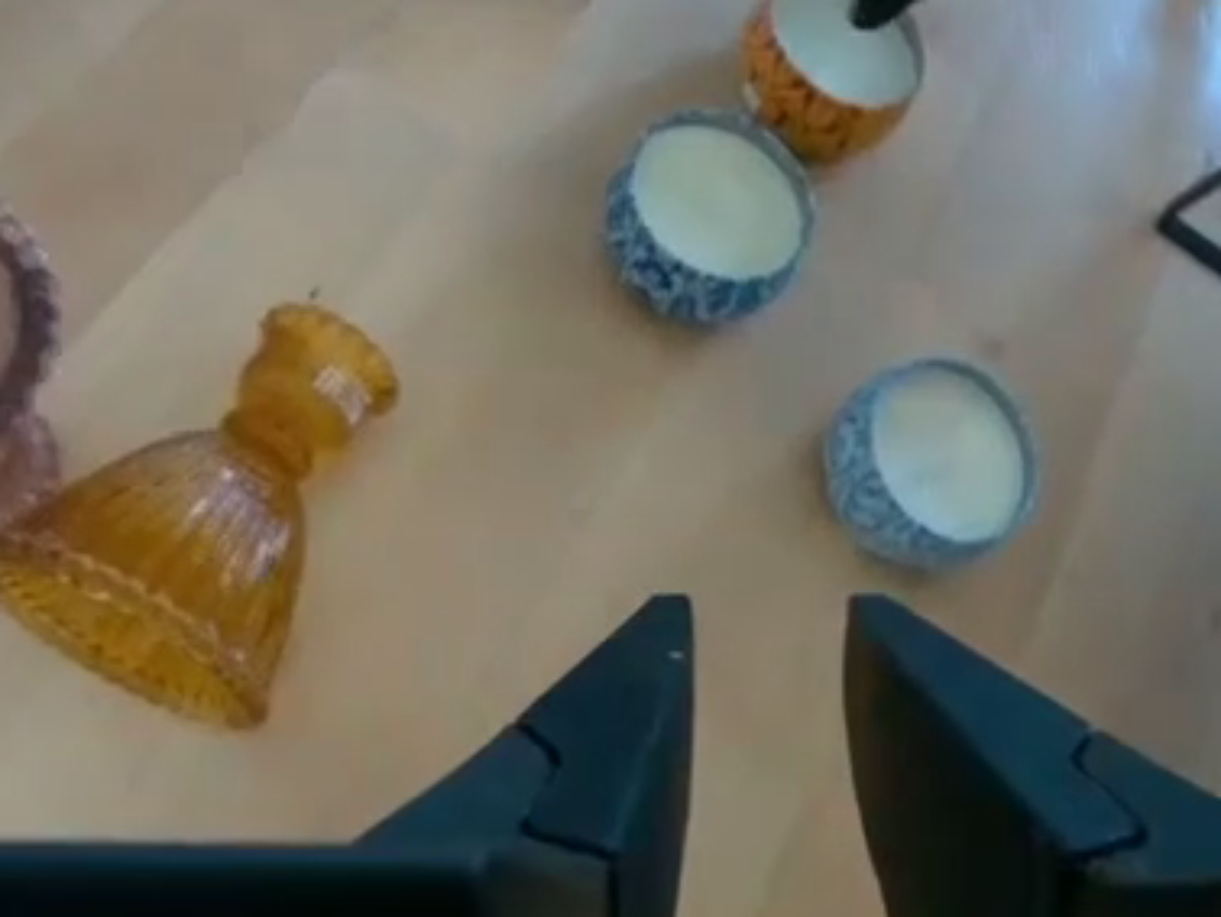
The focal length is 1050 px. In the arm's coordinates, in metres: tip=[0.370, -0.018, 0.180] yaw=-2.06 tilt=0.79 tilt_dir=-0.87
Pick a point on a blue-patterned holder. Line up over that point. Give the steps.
Blue-patterned holder: pixel (704, 299)
Spot straight below the gripper: (460, 778)
Error right in the picture ≈ 0.057 m
Error up in the picture ≈ 0.134 m
Picture right, in the arm's axes = (cos(yaw), sin(yaw)) = (cos(-2.06), sin(-2.06)) = (-0.470, -0.883)
Picture up, in the arm's axes = (-sin(yaw), cos(yaw)) = (0.883, -0.470)
Move = error right * picture right + error up * picture up = 0.057 * (-0.470, -0.883) + 0.134 * (0.883, -0.470) = (0.092, -0.113) m
New position = tip + move = (0.370, -0.018) + (0.092, -0.113) = (0.462, -0.131) m
Distance to move = sqrt(0.092^2 + (-0.113)^2) = 0.146 m
Lined up to begin with (within 0.02 m)? 0.146 >= 0.02, so no
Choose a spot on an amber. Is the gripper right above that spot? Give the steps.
Amber: pixel (144, 571)
Spot straight below the gripper: (460, 778)
Error right in the picture ≈ -0.076 m
Error up in the picture ≈ 0.033 m
Picture right, in the arm's axes = (cos(yaw), sin(yaw)) = (cos(-2.06), sin(-2.06)) = (-0.470, -0.883)
Picture up, in the arm's axes = (-sin(yaw), cos(yaw)) = (0.883, -0.470)
Move = error right * picture right + error up * picture up = -0.076 * (-0.470, -0.883) + 0.033 * (0.883, -0.470) = (0.065, 0.052) m
New position = tip + move = (0.370, -0.018) + (0.065, 0.052) = (0.435, 0.034) m
Distance to move = sqrt(0.065^2 + 0.052^2) = 0.083 m
Lined up (within 0.02 m)? 0.083 >= 0.02, so no
